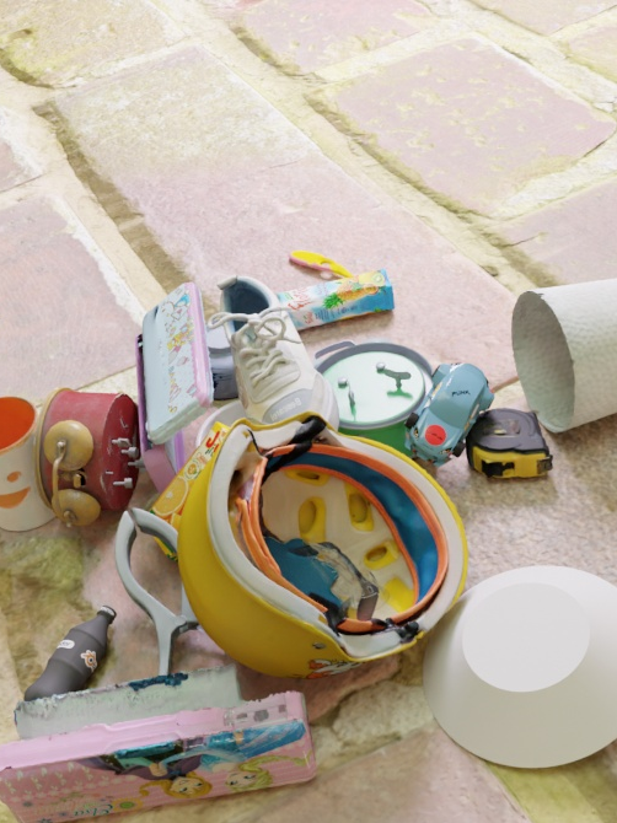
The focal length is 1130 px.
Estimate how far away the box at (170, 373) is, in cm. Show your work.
Edge pixels: (193, 283), (159, 490)
Actual size across the line of sight ≈ 20.3 cm
Apparent size = sqrt((193 - 159)^2 + (490 - 283)^2) = 210 px
Depth = focal length * actual size / apparent size = 1130 * 20.3 / 210 = 109.2 cm
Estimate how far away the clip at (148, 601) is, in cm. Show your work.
Edge pixels: (130, 508), (168, 674)
Actual size across the line of sight ≈ 14.3 cm
Apparent size = sqrt((168 - 130)^2 + (674 - 508)^2) = 170 px
Depth = focal length * actual size / apparent size = 1130 * 14.3 / 170 = 95.1 cm
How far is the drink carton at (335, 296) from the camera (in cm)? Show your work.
Edge pixels: (281, 303), (389, 279)
Actual size across the line of sight ≈ 12.1 cm
Apparent size = sqrt((389 - 281)^2 + (303 - 279)^2) = 111 px
Depth = focal length * actual size / apparent size = 1130 * 12.1 / 111 = 123.2 cm
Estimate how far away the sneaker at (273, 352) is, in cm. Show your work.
Edge pixels: (221, 283), (334, 429)
Actual size across the line of sight ≈ 17.2 cm
Apparent size = sqrt((334 - 221)^2 + (429 - 283)^2) = 185 px
Depth = focal length * actual size / apparent size = 1130 * 17.2 / 185 = 105.1 cm
